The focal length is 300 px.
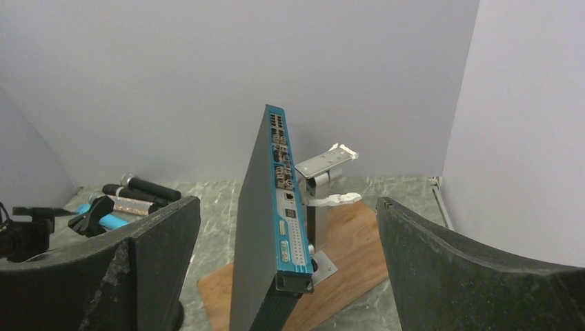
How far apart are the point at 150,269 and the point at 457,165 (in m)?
0.77

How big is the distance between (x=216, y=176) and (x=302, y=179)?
49.3 centimetres

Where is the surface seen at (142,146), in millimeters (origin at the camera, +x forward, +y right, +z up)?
(894, -467, 53)

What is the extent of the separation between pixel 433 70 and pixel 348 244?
438 mm

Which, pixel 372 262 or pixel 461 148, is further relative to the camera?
pixel 461 148

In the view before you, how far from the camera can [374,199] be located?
0.80 meters

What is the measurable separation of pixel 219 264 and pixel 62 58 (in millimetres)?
653

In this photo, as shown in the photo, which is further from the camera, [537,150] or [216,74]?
[216,74]

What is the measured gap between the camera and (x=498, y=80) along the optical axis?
53.4 centimetres

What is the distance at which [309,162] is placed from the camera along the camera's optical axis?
51.1cm

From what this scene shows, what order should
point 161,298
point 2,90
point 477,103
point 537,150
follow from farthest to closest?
point 2,90, point 477,103, point 537,150, point 161,298

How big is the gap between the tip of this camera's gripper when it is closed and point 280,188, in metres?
0.30

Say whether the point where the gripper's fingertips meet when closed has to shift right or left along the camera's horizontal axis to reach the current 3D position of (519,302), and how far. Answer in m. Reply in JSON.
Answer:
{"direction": "right", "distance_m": 0.046}

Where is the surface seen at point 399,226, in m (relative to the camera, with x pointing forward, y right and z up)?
(0.113, 0.038, -0.024)

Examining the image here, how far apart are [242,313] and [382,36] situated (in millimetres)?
599

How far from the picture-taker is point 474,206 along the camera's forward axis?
64.4 cm

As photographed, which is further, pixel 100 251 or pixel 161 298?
pixel 161 298

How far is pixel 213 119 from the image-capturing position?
31.99 inches

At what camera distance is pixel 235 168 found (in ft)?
2.98

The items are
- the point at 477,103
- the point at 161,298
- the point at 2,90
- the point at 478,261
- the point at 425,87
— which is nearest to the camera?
the point at 478,261

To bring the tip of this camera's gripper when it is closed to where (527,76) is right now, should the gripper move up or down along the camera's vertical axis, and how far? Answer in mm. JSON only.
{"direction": "up", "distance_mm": 153}

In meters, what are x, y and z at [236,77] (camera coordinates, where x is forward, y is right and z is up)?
(0.734, -0.151, 0.213)

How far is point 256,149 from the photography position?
2.216 ft

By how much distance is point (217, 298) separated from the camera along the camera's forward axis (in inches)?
24.16

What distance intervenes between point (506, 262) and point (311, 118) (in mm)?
726

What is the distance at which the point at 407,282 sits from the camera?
0.11 metres

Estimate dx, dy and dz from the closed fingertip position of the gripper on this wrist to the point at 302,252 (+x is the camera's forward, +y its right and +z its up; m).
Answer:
(0.211, 0.011, -0.087)
